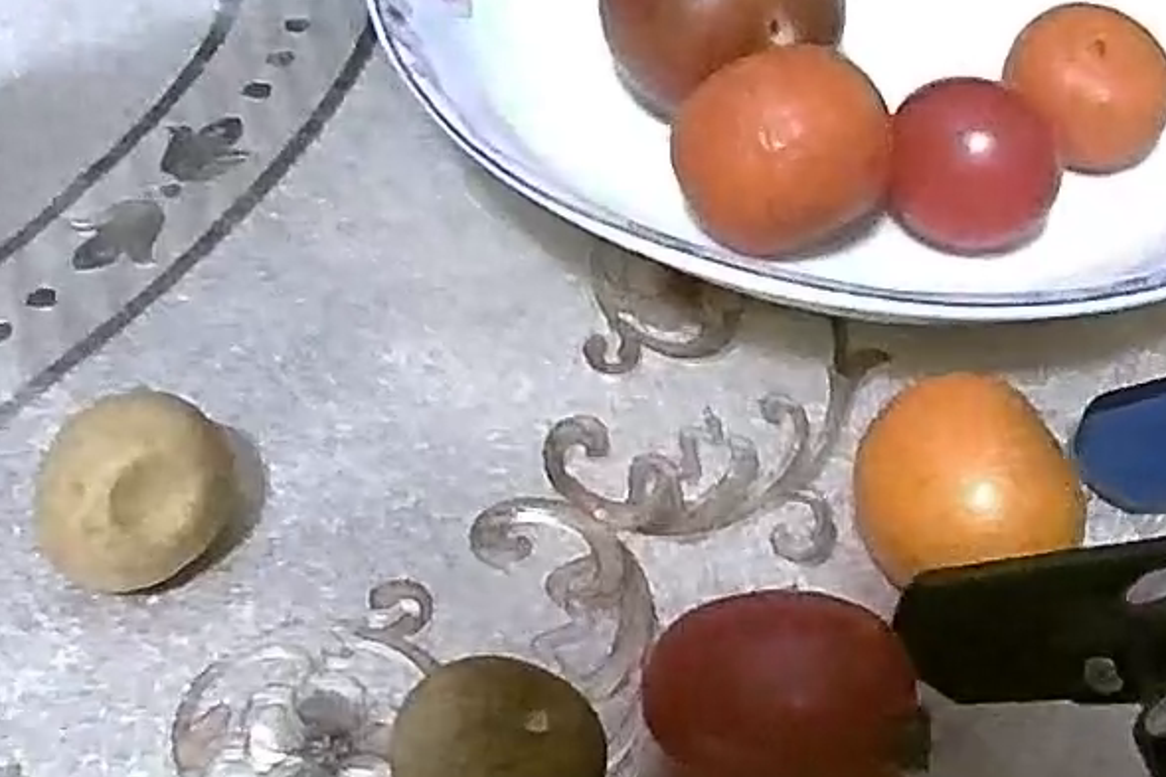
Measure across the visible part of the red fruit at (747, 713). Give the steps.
Real span ≈ 3.4 cm
Edge pixels: (643, 713), (921, 713)
Span in the image = 921 − 643 = 278 px
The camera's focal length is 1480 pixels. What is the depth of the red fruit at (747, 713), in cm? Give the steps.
Depth = focal length × real span / span in the image = 1480 × 3.4 / 278 = 18.1 cm
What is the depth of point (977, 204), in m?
0.22
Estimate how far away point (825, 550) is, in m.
0.21
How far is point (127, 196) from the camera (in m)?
0.25
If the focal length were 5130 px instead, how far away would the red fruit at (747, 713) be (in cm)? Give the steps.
Depth = focal length × real span / span in the image = 5130 × 3.4 / 278 = 62.7 cm
